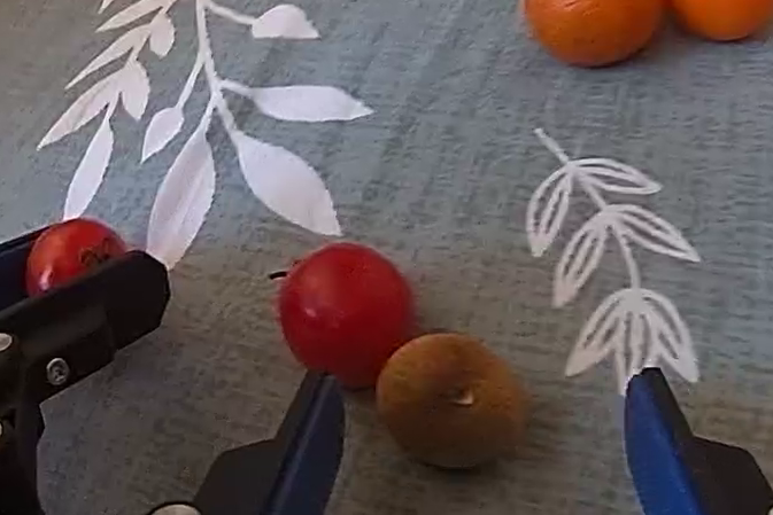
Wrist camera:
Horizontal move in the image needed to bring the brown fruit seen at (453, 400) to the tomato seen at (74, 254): left.
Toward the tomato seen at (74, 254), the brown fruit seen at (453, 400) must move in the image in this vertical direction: up.
